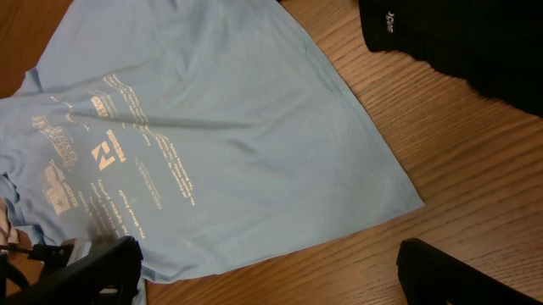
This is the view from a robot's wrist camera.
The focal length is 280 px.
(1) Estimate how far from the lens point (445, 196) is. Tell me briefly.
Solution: The z-distance from the camera to point (445, 196) is 10.5 inches.
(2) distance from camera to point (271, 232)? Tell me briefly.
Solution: Point (271, 232) lies at roughly 13.6 inches from the camera.
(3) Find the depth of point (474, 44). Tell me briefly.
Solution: Point (474, 44) sits 8.6 inches from the camera.
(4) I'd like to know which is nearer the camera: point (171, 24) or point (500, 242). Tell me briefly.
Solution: Of point (171, 24) and point (500, 242), the shallower in depth is point (500, 242).
